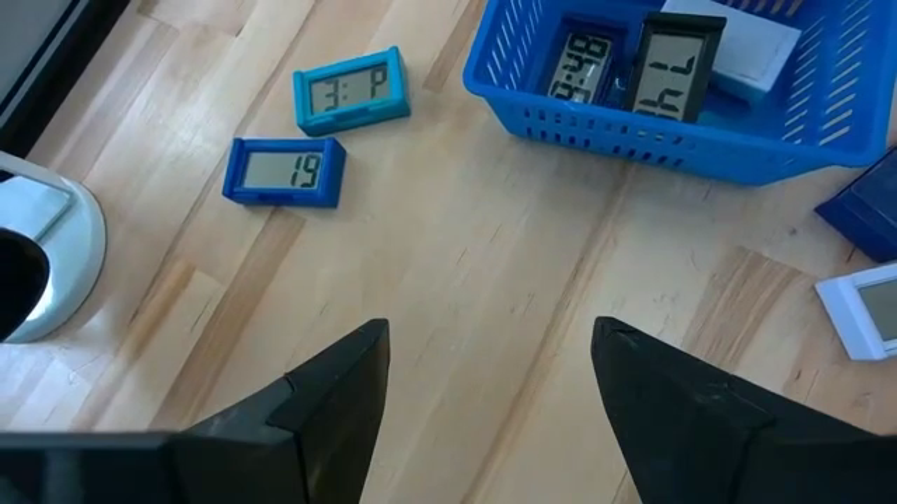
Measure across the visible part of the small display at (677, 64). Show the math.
Actual span ≈ 3.2 cm
Opposite edges: (640, 56), (711, 72)
Span in the image = sqrt((711 - 640)^2 + (72 - 56)^2) = 73 px
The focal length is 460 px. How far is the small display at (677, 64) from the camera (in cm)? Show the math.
Depth = focal length * actual span / span in the image = 460 * 3.2 / 73 = 20.2 cm
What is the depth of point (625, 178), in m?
0.226
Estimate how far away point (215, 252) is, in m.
0.258
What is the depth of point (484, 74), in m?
0.195
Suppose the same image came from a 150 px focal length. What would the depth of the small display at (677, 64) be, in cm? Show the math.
Depth = focal length * actual span / span in the image = 150 * 3.2 / 73 = 6.6 cm
